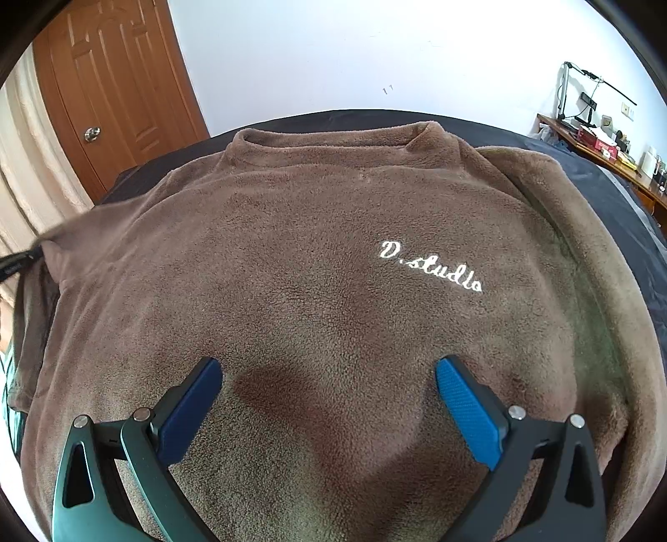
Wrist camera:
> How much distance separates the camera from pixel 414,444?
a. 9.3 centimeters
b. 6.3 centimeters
a
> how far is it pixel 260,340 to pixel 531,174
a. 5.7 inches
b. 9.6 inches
b
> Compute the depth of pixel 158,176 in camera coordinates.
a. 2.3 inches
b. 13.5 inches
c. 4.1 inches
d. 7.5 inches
b
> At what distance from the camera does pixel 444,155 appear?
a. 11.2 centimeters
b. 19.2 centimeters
b
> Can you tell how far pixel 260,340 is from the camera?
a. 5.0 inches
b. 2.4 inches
a
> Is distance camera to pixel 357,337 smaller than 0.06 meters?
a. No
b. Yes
a
